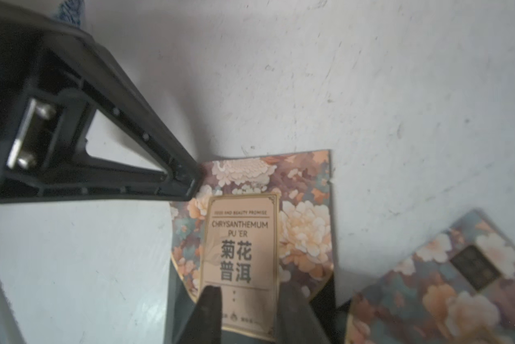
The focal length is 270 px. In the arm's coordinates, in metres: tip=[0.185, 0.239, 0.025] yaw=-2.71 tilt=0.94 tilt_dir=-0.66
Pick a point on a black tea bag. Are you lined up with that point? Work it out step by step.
Black tea bag: pixel (249, 240)
Where the gripper would land if lowered straight down: (254, 286)
Error right in the picture: about -0.002 m
Error up in the picture: about 0.015 m
Picture right, in the arm's axes = (cos(yaw), sin(yaw)) = (cos(-2.71), sin(-2.71)) = (-0.908, -0.418)
Picture up, in the arm's axes = (-sin(yaw), cos(yaw)) = (0.418, -0.908)
Move = error right * picture right + error up * picture up = -0.002 * (-0.908, -0.418) + 0.015 * (0.418, -0.908) = (0.008, -0.013) m
Target = tip + move = (0.185, 0.239) + (0.008, -0.013) = (0.193, 0.226) m
Length of the move = sqrt(0.008^2 + (-0.013)^2) = 0.015 m
Lined up (within 0.02 m)? 0.015 < 0.02, so yes
